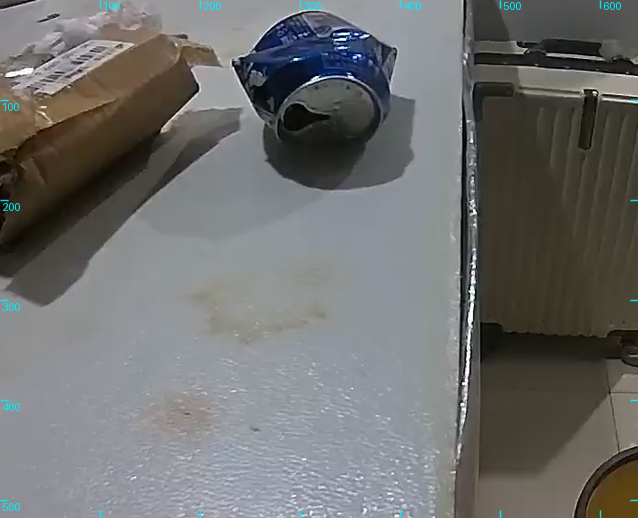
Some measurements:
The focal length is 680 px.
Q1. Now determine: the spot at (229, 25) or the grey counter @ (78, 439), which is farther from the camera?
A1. The spot at (229, 25).

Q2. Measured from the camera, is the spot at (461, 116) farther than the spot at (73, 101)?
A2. Yes.

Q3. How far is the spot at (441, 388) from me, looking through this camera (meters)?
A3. ~0.217 m.

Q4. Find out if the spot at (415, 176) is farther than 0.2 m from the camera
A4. Yes.

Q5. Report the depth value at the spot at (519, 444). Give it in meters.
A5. ~1.058 m.

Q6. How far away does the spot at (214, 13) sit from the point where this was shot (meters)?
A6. ~0.622 m.

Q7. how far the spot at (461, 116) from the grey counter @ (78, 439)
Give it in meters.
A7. ~0.268 m.

